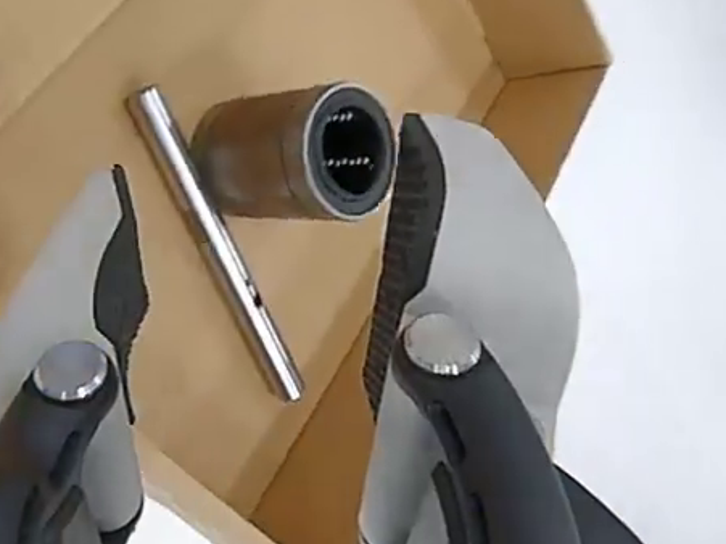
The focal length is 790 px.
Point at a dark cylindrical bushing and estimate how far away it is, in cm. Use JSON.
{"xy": [292, 152], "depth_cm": 27.8}
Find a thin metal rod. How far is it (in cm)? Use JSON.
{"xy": [216, 245], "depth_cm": 31.3}
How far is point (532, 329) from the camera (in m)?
0.096
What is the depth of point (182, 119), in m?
0.318
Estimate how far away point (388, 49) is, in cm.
39.7
